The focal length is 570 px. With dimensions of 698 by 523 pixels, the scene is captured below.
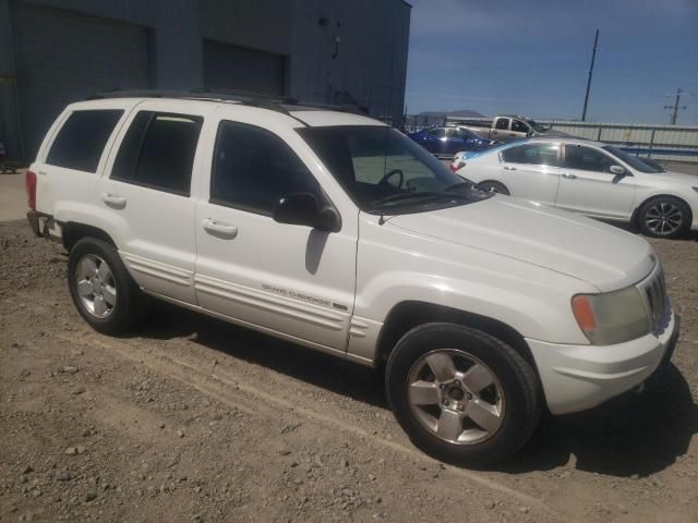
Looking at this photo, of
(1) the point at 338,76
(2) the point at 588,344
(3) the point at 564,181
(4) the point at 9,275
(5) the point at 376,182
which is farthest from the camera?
(1) the point at 338,76

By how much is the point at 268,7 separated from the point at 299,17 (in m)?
2.12

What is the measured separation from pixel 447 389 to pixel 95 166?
3.17 meters

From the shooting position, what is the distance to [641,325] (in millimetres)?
2861

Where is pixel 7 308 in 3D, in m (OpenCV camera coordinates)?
(-3.00, 0.42, 5.02)

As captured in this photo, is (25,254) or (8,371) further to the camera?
(25,254)

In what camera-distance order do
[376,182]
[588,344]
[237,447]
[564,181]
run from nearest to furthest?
[588,344] → [237,447] → [376,182] → [564,181]

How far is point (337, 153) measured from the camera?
11.8ft

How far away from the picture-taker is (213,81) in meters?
21.1

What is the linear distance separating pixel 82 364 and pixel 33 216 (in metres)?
1.61

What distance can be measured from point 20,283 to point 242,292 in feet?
10.7

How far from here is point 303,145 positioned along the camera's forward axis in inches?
135

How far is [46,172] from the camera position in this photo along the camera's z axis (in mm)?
4723

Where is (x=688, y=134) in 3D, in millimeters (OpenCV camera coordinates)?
(20987, -7849, 35375)

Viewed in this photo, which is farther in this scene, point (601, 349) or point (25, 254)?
point (25, 254)

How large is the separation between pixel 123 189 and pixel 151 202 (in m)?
0.33

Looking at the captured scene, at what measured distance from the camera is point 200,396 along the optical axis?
368cm

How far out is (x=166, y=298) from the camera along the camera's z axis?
412cm

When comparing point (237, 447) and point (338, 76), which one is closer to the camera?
point (237, 447)

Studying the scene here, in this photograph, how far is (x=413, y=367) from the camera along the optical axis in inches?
119

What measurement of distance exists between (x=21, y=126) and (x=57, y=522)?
1503cm

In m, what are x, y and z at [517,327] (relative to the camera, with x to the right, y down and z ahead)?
(0.80, 0.31, 2.72)

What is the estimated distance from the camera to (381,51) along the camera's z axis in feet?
101
